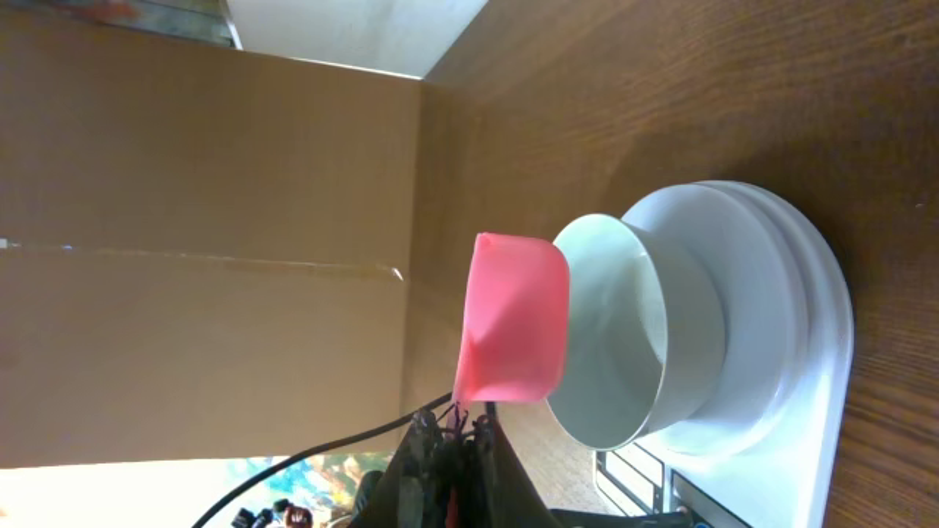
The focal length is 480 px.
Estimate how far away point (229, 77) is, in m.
0.901
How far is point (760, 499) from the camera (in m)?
0.217
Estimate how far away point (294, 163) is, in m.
0.945
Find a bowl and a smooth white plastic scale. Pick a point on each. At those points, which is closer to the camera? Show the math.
Bowl: pixel (643, 361), depth ≈ 26.8 cm
Smooth white plastic scale: pixel (751, 449), depth ≈ 22.1 cm
Comparison: 22.1 < 26.8
Closer to the camera: smooth white plastic scale
